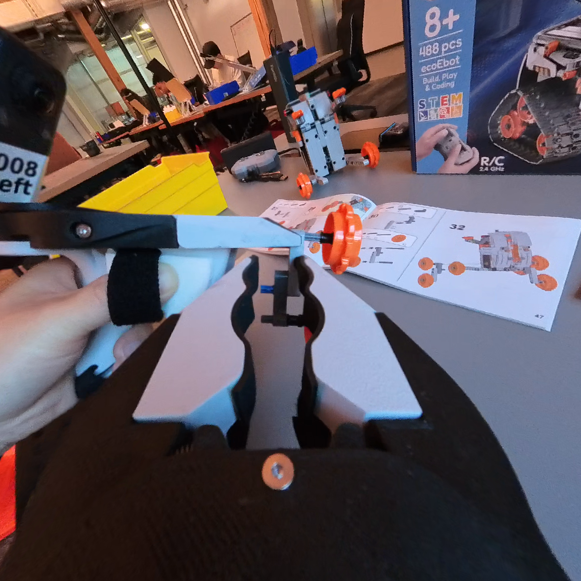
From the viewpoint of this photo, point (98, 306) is 12 cm away.
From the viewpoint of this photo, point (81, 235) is 11 cm away.
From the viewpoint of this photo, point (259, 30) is 284 cm away.
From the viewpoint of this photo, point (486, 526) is 5 cm away.
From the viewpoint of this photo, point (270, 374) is 22 cm away.
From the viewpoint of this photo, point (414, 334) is 21 cm away.
